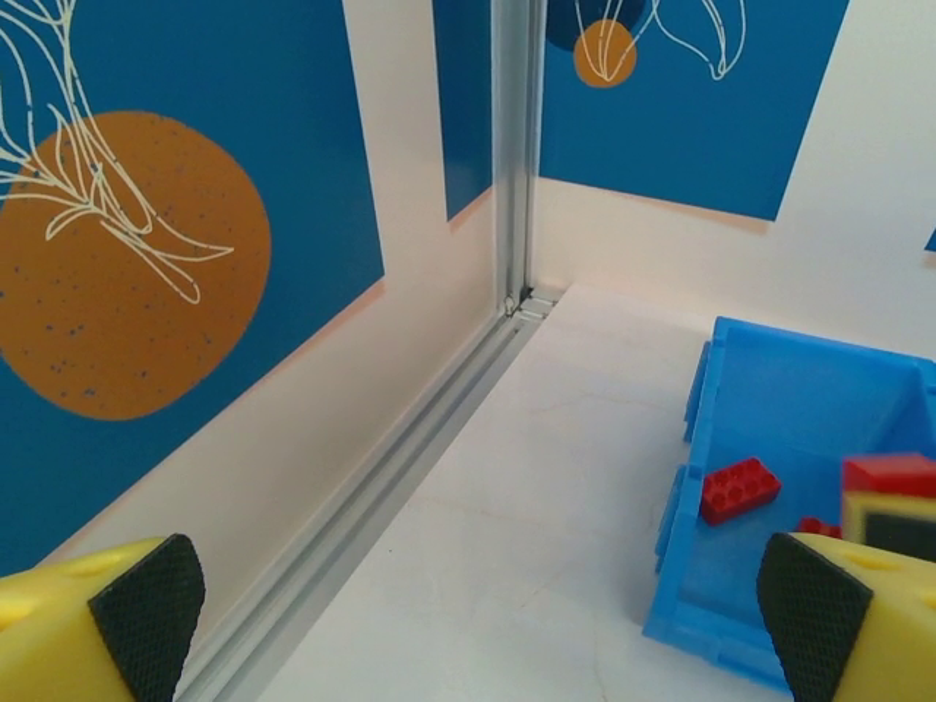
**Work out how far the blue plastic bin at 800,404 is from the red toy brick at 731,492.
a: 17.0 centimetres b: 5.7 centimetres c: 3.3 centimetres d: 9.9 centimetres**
d

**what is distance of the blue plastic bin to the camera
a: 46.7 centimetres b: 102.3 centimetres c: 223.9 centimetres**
a

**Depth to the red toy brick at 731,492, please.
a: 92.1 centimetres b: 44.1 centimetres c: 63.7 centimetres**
b

